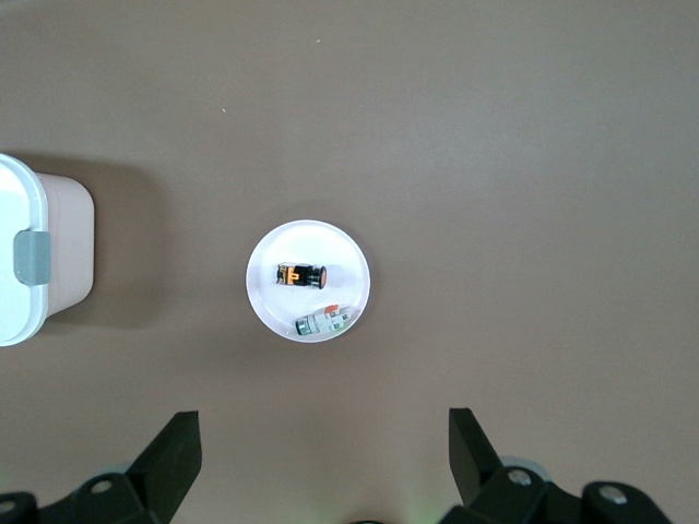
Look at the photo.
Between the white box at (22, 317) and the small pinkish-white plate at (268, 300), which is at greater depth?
small pinkish-white plate

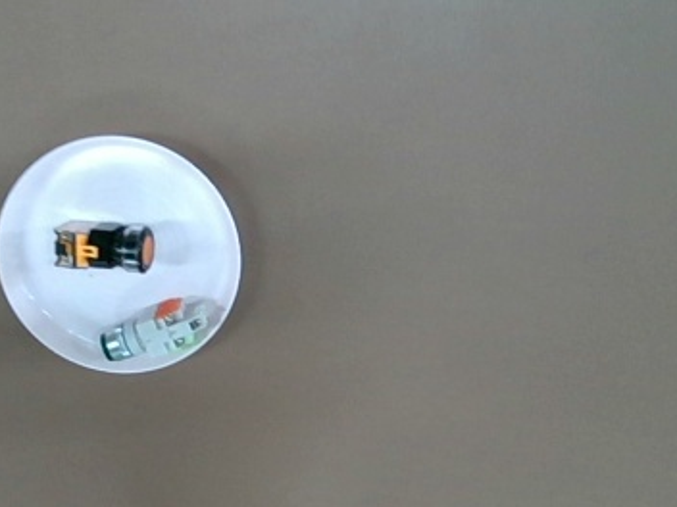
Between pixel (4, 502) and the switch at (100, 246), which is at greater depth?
pixel (4, 502)

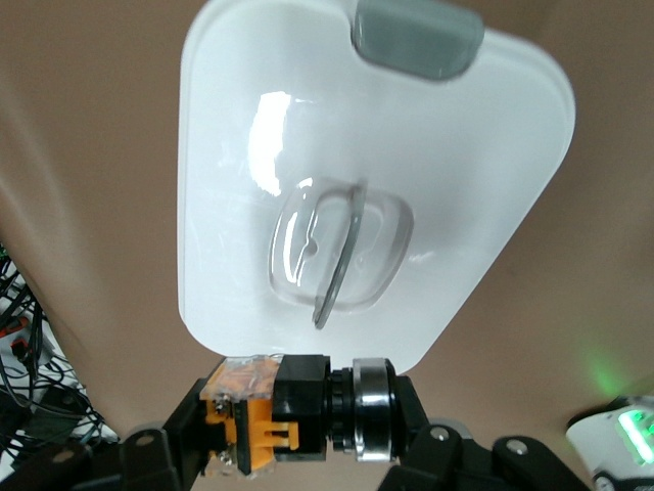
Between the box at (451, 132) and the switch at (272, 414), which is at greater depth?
box

